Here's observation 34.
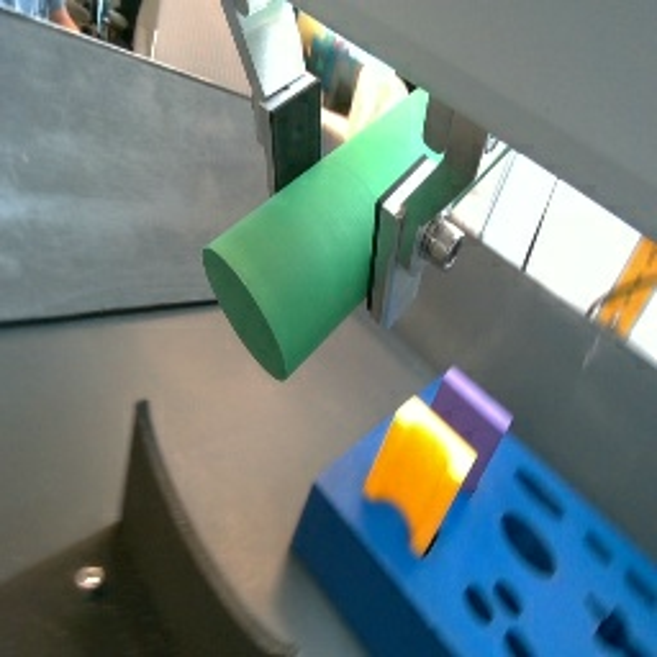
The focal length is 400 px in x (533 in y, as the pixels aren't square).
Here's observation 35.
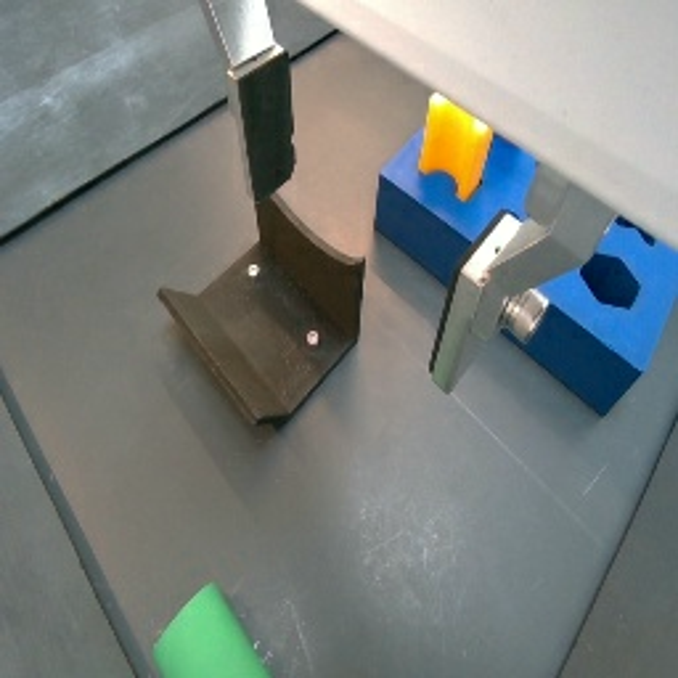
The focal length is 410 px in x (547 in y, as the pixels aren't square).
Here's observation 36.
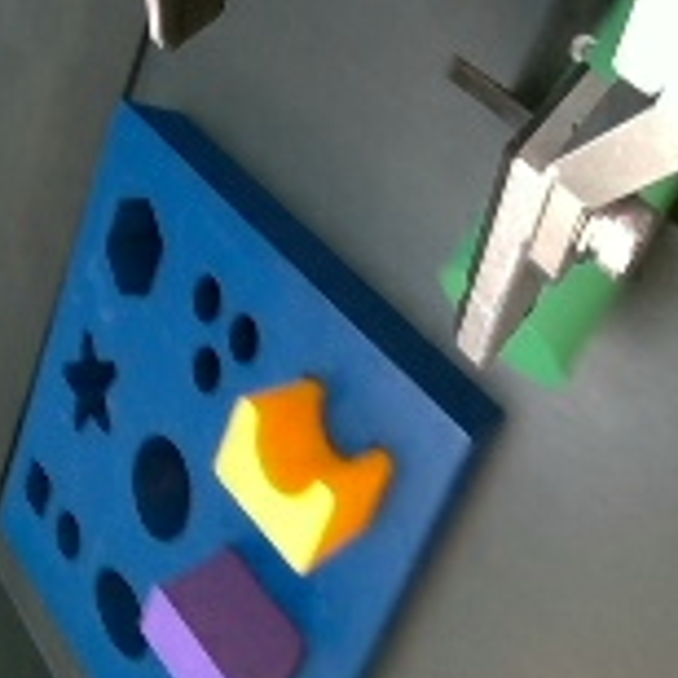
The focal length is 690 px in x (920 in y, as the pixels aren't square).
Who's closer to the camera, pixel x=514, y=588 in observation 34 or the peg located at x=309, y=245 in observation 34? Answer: The peg located at x=309, y=245 in observation 34.
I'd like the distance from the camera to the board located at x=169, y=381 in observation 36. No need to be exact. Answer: 35 centimeters.
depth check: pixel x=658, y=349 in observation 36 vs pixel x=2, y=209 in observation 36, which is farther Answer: Pixel x=2, y=209 in observation 36.
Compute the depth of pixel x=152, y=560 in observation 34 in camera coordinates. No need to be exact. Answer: 21 centimeters.
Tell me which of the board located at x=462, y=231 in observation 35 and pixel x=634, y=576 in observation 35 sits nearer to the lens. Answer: Pixel x=634, y=576 in observation 35.
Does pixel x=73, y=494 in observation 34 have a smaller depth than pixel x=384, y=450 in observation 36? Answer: Yes.
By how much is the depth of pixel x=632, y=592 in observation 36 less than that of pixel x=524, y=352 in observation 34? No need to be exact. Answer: 19 centimeters.
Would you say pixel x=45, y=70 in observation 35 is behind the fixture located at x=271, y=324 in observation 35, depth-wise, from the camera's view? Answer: Yes.
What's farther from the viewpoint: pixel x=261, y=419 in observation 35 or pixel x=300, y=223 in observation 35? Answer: Pixel x=300, y=223 in observation 35.
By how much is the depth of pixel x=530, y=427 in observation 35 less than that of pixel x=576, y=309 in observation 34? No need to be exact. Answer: 15 centimeters.
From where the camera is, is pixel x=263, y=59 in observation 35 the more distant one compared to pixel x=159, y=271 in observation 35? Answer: No.
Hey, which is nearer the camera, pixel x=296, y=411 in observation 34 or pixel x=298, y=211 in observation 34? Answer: Pixel x=298, y=211 in observation 34.
